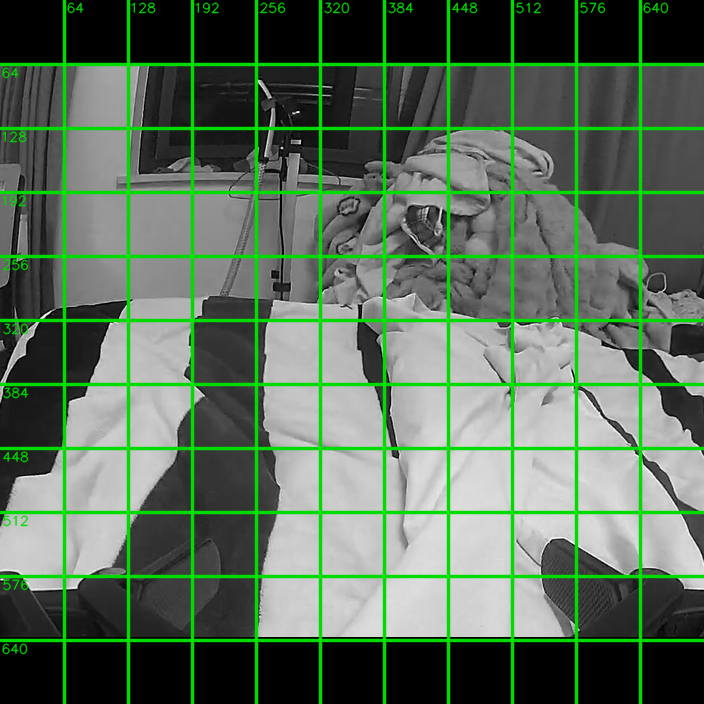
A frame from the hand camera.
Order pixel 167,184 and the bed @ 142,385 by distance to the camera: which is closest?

The bed @ 142,385 is closest.

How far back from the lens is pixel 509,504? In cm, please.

Depth: 33.0 cm.

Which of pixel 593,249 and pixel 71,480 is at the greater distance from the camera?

Looks like pixel 593,249.

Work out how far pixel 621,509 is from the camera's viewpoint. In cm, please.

It's about 31.9 cm away.

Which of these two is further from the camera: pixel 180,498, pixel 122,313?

Pixel 122,313 is further away.

